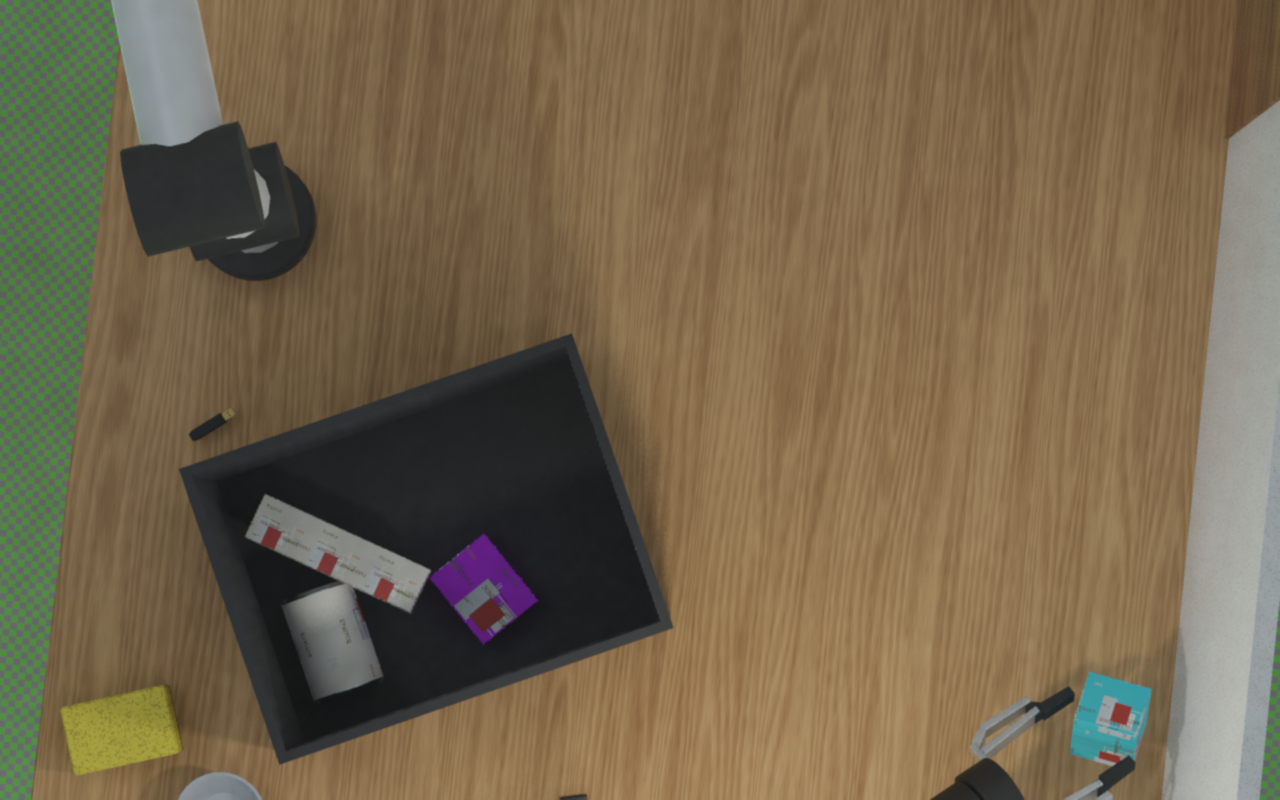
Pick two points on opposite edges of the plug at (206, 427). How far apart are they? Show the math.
Real span ≈ 5.1 cm
Opposite edges: (191, 437), (233, 411)
Span in pixels = sqrt((233 - 191)^2 + (437 - 411)^2) = 49 px
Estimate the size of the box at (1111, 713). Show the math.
Real span ≈ 8.7 cm
Opposite edges: (1098, 761), (1121, 681)
Span in pixels = sqrt((1121 - 1098)^2 + (761 - 681)^2) = 83 px
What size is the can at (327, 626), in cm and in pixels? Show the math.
Real span ≈ 10.9 cm
Opposite edges: (314, 589), (350, 692)
Span in pixels = sqrt((350 - 314)^2 + (692 - 589)^2) = 109 px
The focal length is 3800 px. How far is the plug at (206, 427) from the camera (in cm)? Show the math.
Distance from the camera = focal length * real span / span in pixels = 3800 * 5.1 / 49 = 395.5 cm
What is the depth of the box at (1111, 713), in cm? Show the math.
Distance from the camera = focal length * real span / span in pixels = 3800 * 8.7 / 83 = 398.3 cm
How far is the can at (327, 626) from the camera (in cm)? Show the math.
Distance from the camera = focal length * real span / span in pixels = 3800 * 10.9 / 109 = 380.0 cm
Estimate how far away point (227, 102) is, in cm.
389.1
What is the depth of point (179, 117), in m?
3.25
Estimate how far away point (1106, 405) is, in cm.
387.6
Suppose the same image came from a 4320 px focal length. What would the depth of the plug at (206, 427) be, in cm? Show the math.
Distance from the camera = focal length * real span / span in pixels = 4320 * 5.1 / 49 = 449.6 cm
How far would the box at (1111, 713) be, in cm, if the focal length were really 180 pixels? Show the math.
Distance from the camera = focal length * real span / span in pixels = 180 * 8.7 / 83 = 18.9 cm
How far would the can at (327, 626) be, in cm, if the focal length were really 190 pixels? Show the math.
Distance from the camera = focal length * real span / span in pixels = 190 * 10.9 / 109 = 19.0 cm
